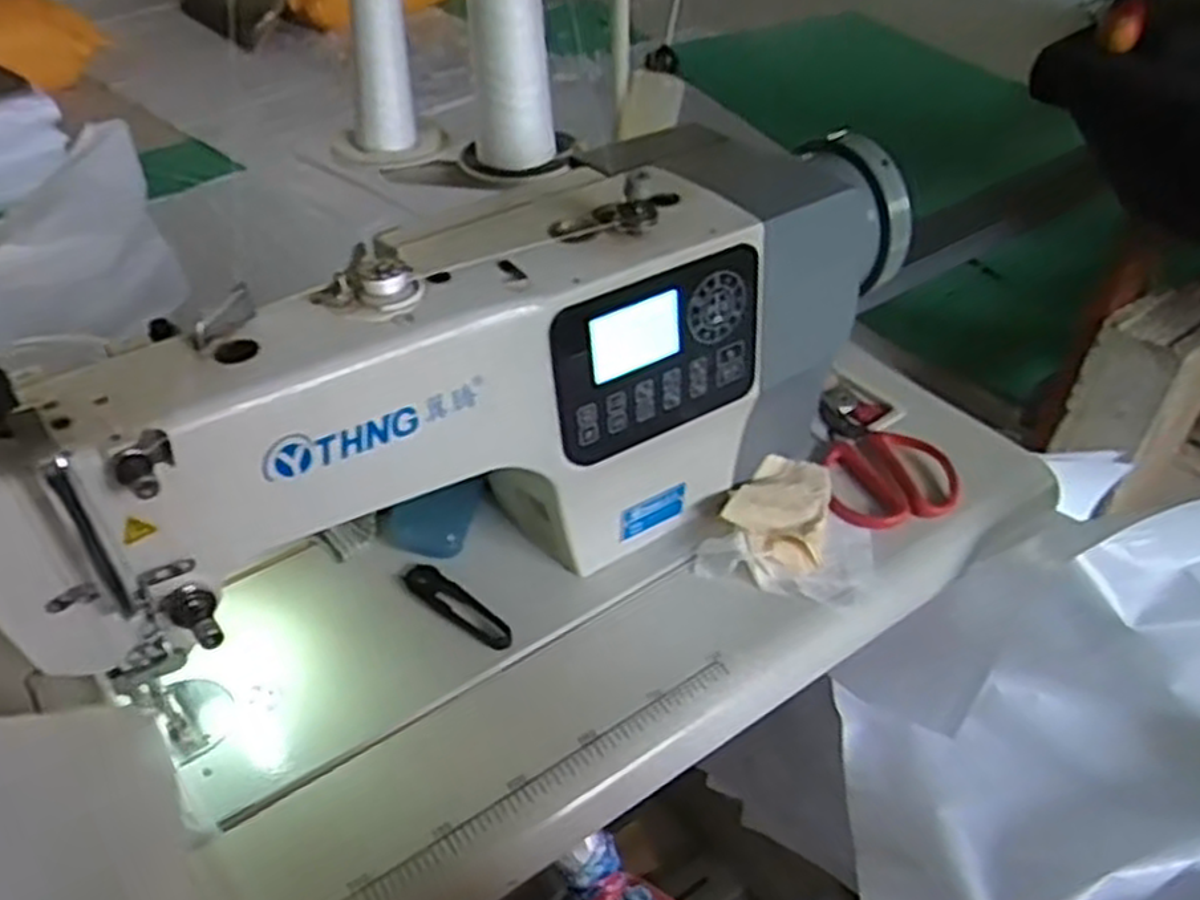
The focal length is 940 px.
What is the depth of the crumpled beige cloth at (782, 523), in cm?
69.2
